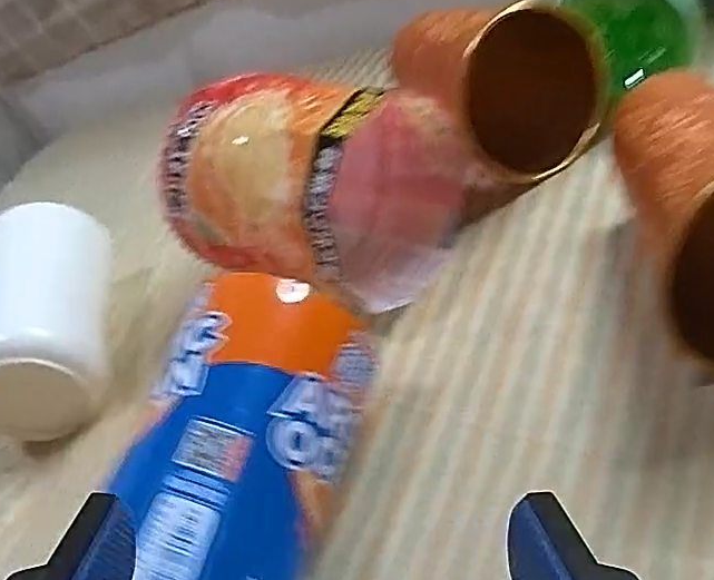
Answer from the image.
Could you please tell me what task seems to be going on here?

A gripper seems to be moving over a group of items on a striped cloth, perhaps to pick one up.

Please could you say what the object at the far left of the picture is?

It is a plain white cylindrical container, which looks like a bottle or tub lying on its side.

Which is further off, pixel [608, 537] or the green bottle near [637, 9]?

The green bottle near [637, 9].

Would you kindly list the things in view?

There is a white cylindrical container, a blue and orange package, a red and orange package with a pink part, two orange-brown hollow cylinders, a shiny green object, a striped cloth and two gripper fingers.

